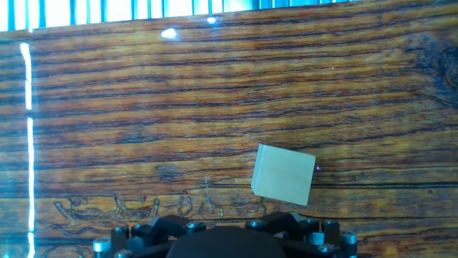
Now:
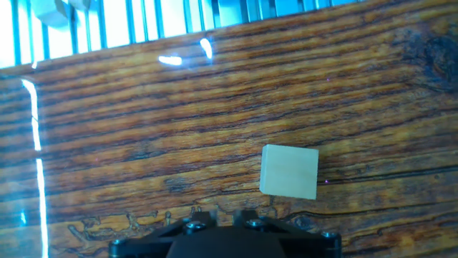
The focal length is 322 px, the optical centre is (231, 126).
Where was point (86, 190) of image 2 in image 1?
[75, 168]
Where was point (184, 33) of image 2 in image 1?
[190, 14]
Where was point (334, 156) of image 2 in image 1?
[330, 160]
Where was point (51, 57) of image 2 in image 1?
[47, 26]
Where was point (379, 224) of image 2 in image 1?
[366, 232]
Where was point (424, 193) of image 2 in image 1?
[415, 206]
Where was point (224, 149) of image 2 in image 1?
[219, 141]
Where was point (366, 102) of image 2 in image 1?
[371, 108]
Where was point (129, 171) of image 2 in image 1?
[121, 154]
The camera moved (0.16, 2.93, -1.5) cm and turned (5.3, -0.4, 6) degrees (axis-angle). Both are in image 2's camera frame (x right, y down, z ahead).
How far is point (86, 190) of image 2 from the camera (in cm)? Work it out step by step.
In image 1: (75, 168)
Lens distortion: small
Without the rotation = (75, 168) rotated by (-5.3, 0.4, -6) degrees = (82, 215)
Parallax in y = 215 - 190 = 25 px
Pixels from centre = 215 - 126 = 89 px
Depth = (focal length × move down - pixels from centre × move ahead) / parallax = (322 × 2.93 - 89 × (-1.5)) / 25 = (943.46 - (-133.5)) / 25 = 1076.96 / 25 = 43.1 cm
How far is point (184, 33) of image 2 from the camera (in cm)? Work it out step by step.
In image 1: (190, 14)
Lens distortion: small
Without the rotation = (190, 14) rotated by (-5.3, 0.4, -6) degrees = (184, 51)
Parallax in y = 51 - 33 = 18 px
Pixels from centre = 51 - 126 = -75 px
Depth = (focal length × move down - pixels from centre × move ahead) / parallax = (322 × 2.93 - (-75) × (-1.5)) / 18 = (943.46 - 112.5) / 18 = 830.96 / 18 = 46.2 cm
